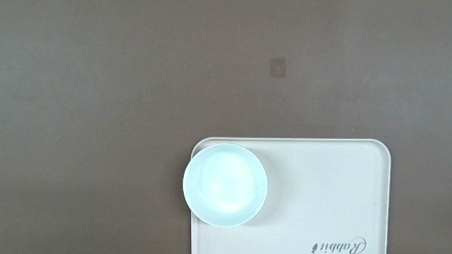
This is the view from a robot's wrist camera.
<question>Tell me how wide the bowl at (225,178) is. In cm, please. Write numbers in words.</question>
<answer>twelve centimetres</answer>
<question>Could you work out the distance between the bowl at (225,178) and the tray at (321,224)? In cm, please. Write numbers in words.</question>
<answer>seventeen centimetres</answer>
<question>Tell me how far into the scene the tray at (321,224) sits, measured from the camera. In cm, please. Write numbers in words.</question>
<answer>sixty-two centimetres</answer>
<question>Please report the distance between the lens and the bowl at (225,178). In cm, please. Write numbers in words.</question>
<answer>sixty centimetres</answer>
